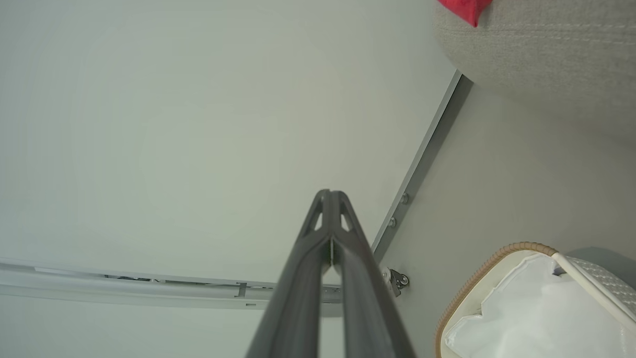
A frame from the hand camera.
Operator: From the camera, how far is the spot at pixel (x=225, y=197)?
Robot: 71.3 centimetres
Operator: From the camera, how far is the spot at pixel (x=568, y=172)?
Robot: 41.0 centimetres
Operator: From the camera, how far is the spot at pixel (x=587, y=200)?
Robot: 37.7 centimetres
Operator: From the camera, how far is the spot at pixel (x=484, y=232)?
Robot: 55.3 centimetres
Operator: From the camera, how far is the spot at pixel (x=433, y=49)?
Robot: 57.9 centimetres
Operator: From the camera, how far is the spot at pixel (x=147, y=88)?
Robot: 54.5 centimetres
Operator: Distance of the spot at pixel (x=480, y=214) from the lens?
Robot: 57.1 centimetres
